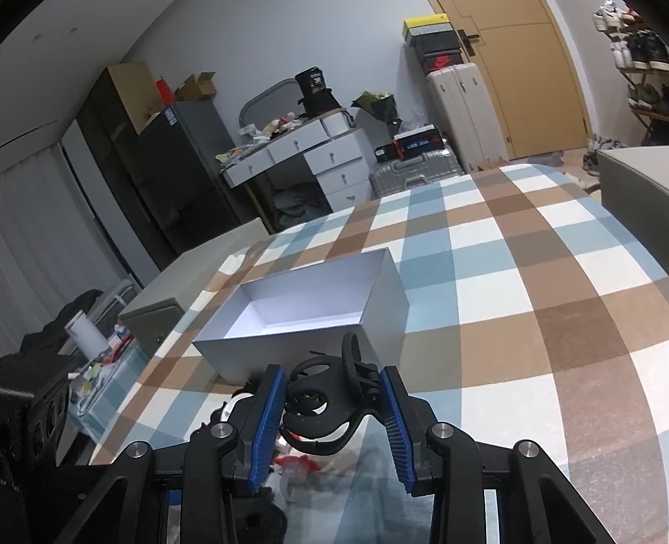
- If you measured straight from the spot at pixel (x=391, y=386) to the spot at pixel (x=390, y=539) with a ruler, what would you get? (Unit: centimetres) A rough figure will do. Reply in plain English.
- Estimated: 10 centimeters.
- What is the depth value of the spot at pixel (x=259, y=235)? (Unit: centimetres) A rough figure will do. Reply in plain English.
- It's about 78 centimeters away.
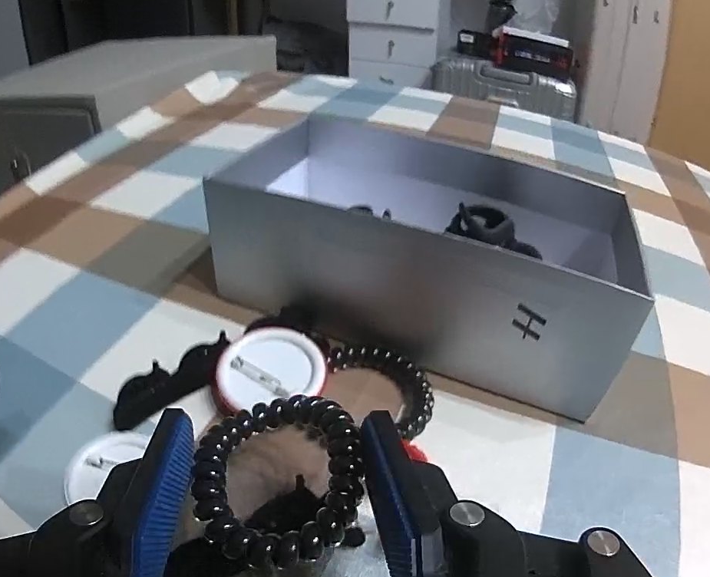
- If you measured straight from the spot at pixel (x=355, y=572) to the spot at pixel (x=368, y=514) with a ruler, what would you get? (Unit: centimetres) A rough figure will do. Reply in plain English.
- Estimated: 2 centimeters.
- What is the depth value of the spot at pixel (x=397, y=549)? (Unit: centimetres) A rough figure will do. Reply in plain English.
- It's about 8 centimeters away.
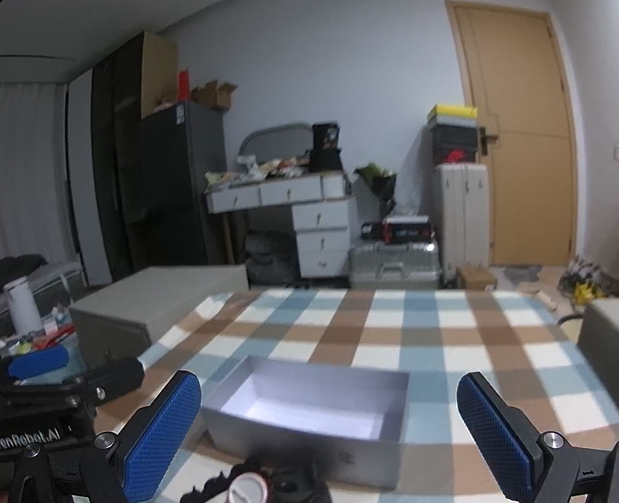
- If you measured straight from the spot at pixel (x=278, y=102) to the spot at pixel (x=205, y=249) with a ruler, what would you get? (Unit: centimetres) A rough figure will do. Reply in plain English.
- Estimated: 123 centimeters.
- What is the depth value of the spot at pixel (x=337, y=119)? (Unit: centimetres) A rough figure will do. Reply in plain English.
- It's about 210 centimeters away.
